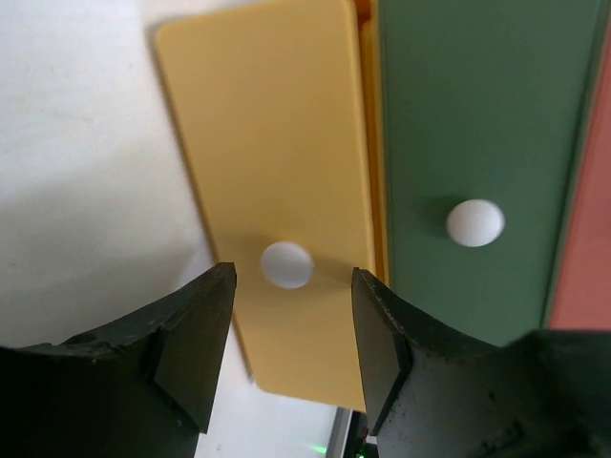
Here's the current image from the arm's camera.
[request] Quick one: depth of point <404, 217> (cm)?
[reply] 16.8
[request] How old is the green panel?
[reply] I can't tell its age from a photo.
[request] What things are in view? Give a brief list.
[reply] Yellow, green and reddish panels, white knobs, dark gripper fingers, a pale surface
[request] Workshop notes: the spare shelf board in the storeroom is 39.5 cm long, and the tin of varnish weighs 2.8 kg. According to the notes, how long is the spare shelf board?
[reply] 39.5 cm
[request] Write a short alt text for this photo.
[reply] Dark gripper fingers reach toward a round white knob on a yellowish panel, next to a green panel with a similar knob.
